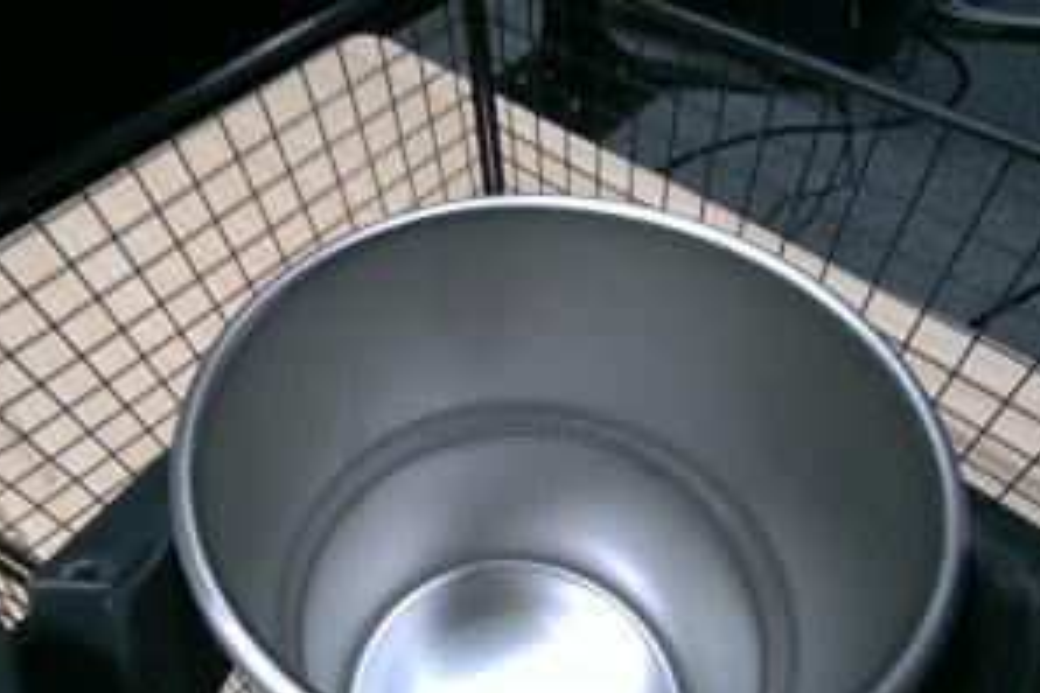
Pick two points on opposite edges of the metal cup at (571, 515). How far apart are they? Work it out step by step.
True size ≈ 7.0 cm
Opposite edges: (177, 521), (964, 511)
Apparent size = √((964 − 177)² + (521 − 511)²) = 787 px
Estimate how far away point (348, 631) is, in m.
0.119
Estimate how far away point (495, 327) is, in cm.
10.5
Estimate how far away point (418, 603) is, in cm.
13.2
